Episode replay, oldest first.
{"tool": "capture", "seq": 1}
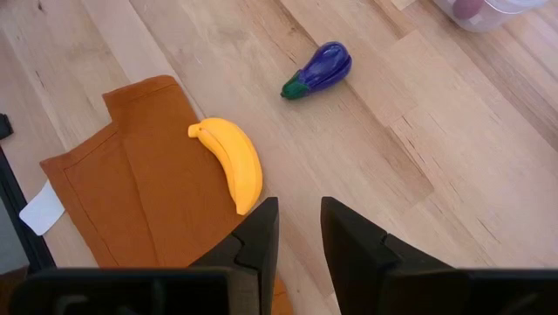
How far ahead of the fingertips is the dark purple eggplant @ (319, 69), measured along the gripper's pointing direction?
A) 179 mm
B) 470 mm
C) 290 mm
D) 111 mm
A) 179 mm
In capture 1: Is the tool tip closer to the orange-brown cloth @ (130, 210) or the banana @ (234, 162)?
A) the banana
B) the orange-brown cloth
A) the banana
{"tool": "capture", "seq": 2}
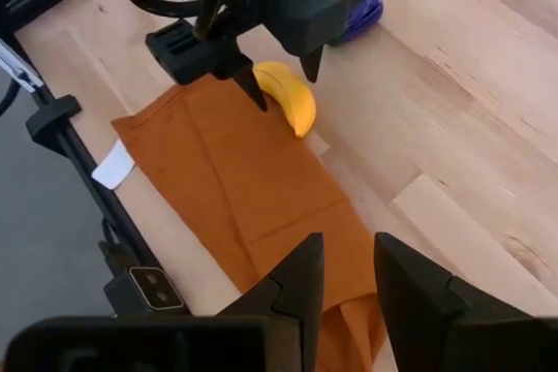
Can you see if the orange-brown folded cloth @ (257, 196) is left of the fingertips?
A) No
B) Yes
B) Yes
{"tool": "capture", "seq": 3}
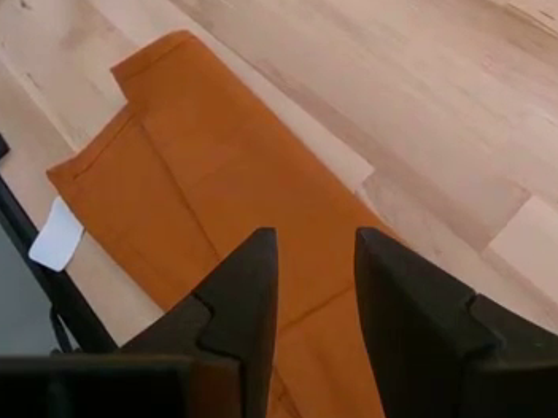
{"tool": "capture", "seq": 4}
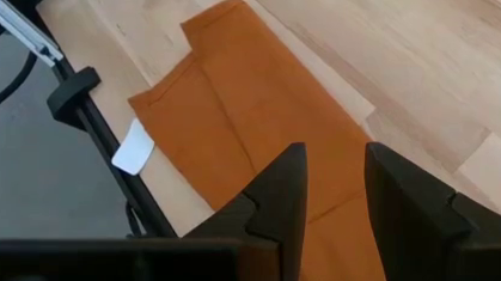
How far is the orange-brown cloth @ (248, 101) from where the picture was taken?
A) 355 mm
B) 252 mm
A) 355 mm
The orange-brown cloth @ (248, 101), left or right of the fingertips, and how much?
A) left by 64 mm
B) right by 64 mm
A) left by 64 mm
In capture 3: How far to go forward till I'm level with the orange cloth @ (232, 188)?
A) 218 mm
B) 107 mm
A) 218 mm
